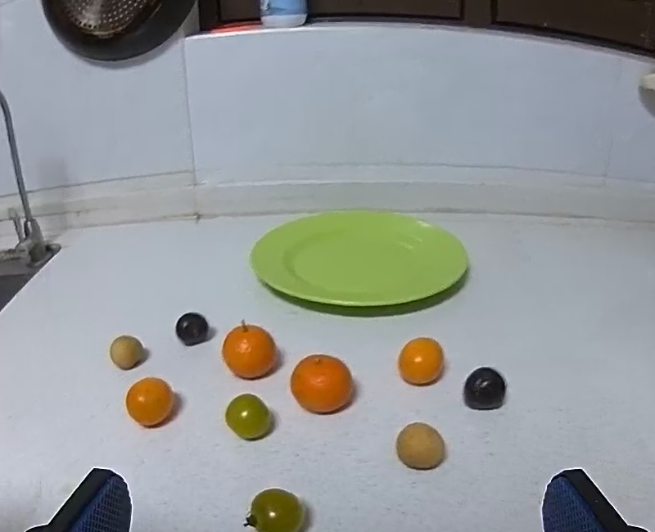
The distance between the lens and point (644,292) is 0.467 metres.
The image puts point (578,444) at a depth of 0.287 metres.
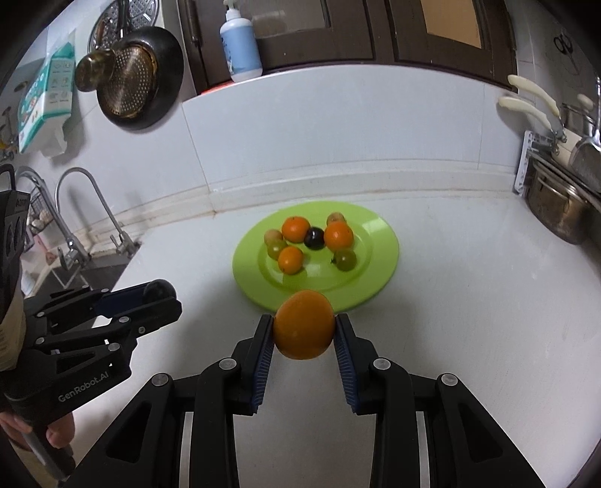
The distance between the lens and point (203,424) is 0.045 metres.
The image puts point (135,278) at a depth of 0.344 metres.
